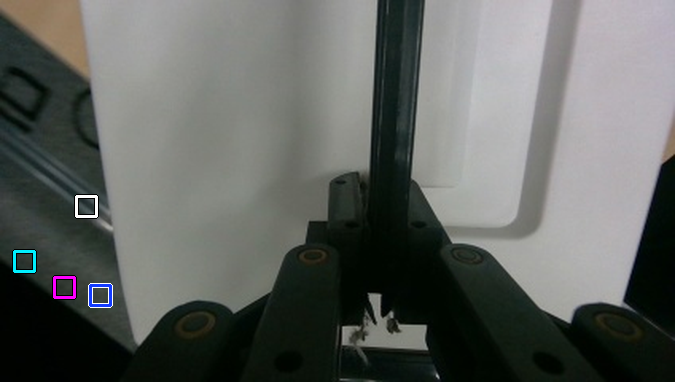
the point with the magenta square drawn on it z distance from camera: 978 millimetres
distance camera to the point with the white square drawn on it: 911 millimetres
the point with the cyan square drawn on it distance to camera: 956 millimetres
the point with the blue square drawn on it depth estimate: 984 millimetres
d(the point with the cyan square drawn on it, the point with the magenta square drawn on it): 123 millimetres
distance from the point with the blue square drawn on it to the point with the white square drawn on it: 270 millimetres
